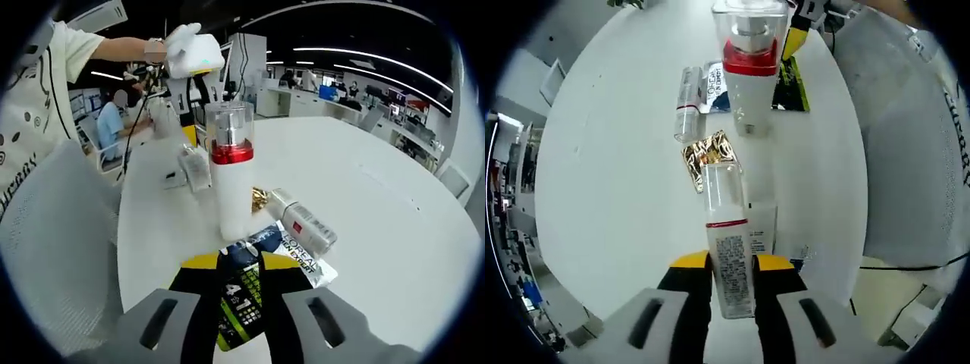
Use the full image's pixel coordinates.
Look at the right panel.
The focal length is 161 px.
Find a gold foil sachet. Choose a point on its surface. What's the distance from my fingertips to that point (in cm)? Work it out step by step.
Where the fingertips would meet: at (727, 243), depth: about 12.4 cm
Gold foil sachet: at (707, 155), depth: about 20.7 cm
Forward = object depth - fingertip depth = 20.7 - 12.4 = 8.3 cm
Right of the fingertips: about -2.8 cm
Down from the fingertips: about -8.5 cm
Straight-line distance = sqrt(forward^2 + right^2 + down^2) = sqrt(8.3^2 + (-2.8)^2 + (-8.5)^2) = 12.2 cm
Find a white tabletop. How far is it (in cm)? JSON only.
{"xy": [606, 174], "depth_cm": 22.9}
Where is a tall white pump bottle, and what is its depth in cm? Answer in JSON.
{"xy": [748, 76], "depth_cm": 8.7}
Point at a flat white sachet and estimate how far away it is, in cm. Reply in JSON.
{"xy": [762, 226], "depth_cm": 18.1}
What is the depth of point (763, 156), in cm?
20.0
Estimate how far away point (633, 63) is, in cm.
25.5
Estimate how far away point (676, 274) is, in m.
0.076
